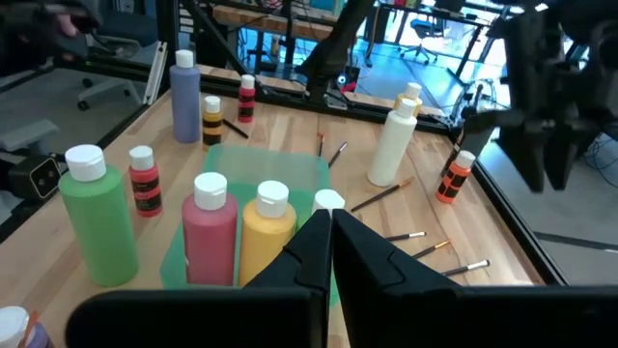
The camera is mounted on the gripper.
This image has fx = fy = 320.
Suppose the small white-capped purple bottle located at (183, 72) gets nudged to the left in the picture; would it end up more centred? Answer in JSON. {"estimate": "no"}
Suppose scene points in front of the lens get negative z values. Which object's z is the minimum of the two, the small white-capped purple bottle located at (183, 72) or the yellow bottle located at (268, 214)? Answer in JSON. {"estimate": "the small white-capped purple bottle"}
Does the yellow bottle located at (268, 214) fail to be farther from the lens than the small white-capped purple bottle located at (183, 72)? Answer in JSON. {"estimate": "yes"}
